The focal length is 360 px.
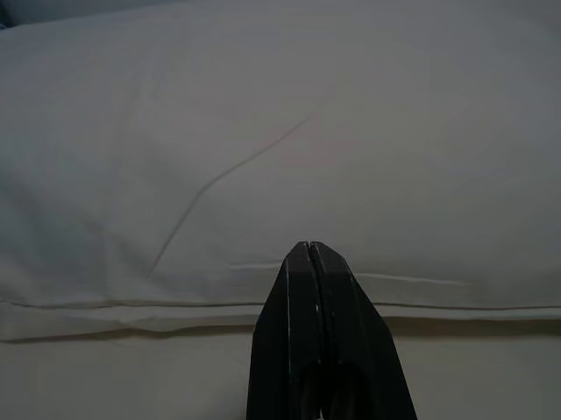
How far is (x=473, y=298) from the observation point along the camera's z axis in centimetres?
14.9

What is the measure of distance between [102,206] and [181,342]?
8.0 cm

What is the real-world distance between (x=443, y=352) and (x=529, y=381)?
4.1 cm

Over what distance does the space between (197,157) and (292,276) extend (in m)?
0.111

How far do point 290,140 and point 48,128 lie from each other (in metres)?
0.137

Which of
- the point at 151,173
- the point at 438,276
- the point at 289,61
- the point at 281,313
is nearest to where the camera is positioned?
the point at 281,313

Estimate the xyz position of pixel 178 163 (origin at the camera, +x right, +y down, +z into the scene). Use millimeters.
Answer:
(-50, -21, 175)

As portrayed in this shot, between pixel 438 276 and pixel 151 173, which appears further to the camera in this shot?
pixel 151 173

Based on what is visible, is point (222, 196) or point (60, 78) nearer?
point (222, 196)

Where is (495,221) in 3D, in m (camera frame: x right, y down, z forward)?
(0.087, 0.006, 0.144)

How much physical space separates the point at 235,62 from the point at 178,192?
111mm

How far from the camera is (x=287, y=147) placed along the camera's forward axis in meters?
0.172

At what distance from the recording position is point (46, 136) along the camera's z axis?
196 mm

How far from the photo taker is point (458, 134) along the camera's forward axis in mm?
163

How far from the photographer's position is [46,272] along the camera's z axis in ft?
0.554

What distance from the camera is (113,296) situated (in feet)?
0.542

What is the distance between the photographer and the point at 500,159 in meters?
0.153

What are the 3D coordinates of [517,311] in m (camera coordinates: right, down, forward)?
(0.099, 0.043, 0.149)

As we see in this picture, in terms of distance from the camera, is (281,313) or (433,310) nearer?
(281,313)

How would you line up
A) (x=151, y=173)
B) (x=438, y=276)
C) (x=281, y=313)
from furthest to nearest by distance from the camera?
(x=151, y=173), (x=438, y=276), (x=281, y=313)

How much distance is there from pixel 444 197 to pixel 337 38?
0.494 feet

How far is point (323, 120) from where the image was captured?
0.180 m

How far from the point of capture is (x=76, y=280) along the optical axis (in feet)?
0.548
